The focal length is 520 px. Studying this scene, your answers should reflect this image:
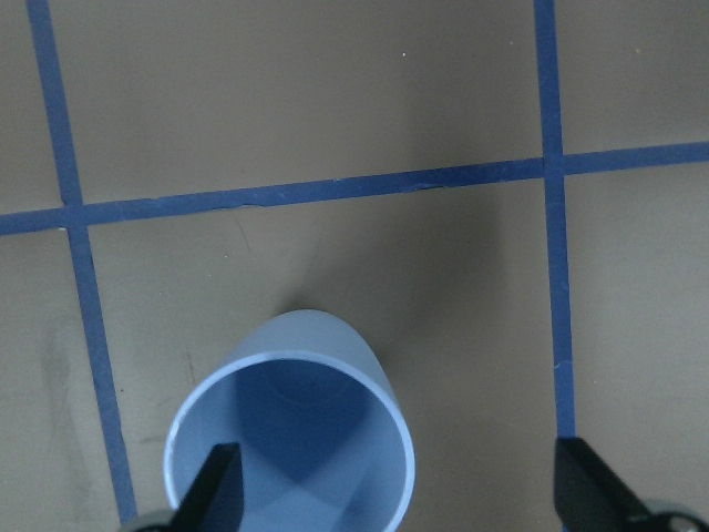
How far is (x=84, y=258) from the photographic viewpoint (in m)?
0.249

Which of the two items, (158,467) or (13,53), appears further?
(158,467)

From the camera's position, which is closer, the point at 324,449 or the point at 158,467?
the point at 324,449

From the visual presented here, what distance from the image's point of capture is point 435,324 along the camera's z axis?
0.259 meters

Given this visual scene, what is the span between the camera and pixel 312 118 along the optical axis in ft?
0.796

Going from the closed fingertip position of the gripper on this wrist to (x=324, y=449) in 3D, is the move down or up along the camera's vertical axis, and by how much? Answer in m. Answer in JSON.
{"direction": "down", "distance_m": 0.026}

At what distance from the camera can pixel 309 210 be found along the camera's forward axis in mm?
249

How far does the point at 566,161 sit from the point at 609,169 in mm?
22

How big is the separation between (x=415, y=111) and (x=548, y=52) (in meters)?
0.068

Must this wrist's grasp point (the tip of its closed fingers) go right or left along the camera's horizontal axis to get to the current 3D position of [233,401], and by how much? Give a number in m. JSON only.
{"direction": "left", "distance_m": 0.065}

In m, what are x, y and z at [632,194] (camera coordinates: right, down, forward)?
(0.135, -0.035, 0.253)

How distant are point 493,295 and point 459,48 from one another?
0.392 ft

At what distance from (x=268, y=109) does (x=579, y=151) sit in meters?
0.150

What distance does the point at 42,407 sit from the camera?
0.259 metres

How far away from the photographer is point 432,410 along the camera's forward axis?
0.266m

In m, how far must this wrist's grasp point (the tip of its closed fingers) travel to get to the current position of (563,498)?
0.049

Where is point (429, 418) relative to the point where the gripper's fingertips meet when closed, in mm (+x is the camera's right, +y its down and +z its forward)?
(26, 21, 107)

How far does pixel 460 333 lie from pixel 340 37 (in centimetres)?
15.3

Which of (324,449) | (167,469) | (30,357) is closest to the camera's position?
(167,469)

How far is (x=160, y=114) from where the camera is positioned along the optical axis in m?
0.240

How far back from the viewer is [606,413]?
27.0 cm

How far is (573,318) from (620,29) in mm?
140

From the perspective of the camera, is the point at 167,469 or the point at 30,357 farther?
the point at 30,357

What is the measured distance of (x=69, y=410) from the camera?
26.0cm

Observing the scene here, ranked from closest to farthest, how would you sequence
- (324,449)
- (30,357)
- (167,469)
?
(167,469) < (324,449) < (30,357)

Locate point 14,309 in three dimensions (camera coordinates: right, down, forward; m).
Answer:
(-0.167, 0.021, 0.251)

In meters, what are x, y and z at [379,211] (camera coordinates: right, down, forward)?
(0.011, -0.027, 0.250)
